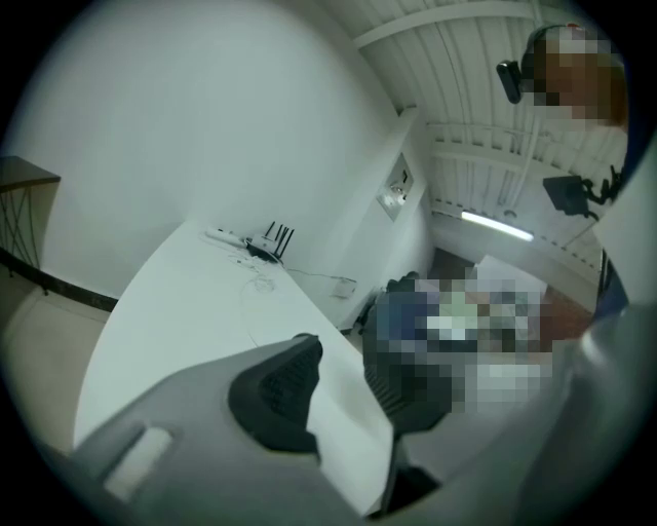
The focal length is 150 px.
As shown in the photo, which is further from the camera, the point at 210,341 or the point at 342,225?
the point at 342,225

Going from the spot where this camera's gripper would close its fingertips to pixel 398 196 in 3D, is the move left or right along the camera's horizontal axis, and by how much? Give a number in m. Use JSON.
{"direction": "right", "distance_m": 0.675}

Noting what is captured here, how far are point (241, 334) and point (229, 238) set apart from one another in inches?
26.92

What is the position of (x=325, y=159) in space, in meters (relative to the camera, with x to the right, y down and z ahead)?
(-0.070, -0.795, 1.079)

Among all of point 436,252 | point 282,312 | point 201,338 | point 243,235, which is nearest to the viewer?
point 201,338

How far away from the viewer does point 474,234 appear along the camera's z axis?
104.54 inches

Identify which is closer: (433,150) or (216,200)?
(216,200)

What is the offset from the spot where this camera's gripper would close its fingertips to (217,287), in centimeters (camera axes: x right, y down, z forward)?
(-35.0, 2.1, 27.5)

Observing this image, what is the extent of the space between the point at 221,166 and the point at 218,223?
340mm

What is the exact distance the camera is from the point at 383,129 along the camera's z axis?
1.257 metres

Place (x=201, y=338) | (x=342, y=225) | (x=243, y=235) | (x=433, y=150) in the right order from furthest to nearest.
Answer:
(x=433, y=150)
(x=342, y=225)
(x=243, y=235)
(x=201, y=338)

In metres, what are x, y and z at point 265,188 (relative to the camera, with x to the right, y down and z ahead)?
(-0.457, -0.483, 0.916)

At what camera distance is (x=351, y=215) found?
1.343m

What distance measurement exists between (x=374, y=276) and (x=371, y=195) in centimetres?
96.7

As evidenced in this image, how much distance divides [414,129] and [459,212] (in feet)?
7.174

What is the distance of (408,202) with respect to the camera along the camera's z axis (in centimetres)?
169.6

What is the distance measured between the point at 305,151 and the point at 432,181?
2550 mm

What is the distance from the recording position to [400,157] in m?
1.289

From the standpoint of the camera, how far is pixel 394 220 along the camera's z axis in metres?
1.643

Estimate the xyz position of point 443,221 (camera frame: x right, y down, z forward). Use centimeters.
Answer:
(251.8, -93.2, 309.4)

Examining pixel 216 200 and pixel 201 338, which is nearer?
pixel 201 338

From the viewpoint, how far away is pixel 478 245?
2.641m

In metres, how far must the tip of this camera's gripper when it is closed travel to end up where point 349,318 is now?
1.907

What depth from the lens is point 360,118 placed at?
42.14 inches

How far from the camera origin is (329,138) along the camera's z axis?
1.011 metres

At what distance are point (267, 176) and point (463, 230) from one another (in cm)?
380.5

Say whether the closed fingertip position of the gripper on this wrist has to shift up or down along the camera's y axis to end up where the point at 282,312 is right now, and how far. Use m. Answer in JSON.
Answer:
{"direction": "down", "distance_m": 0.109}
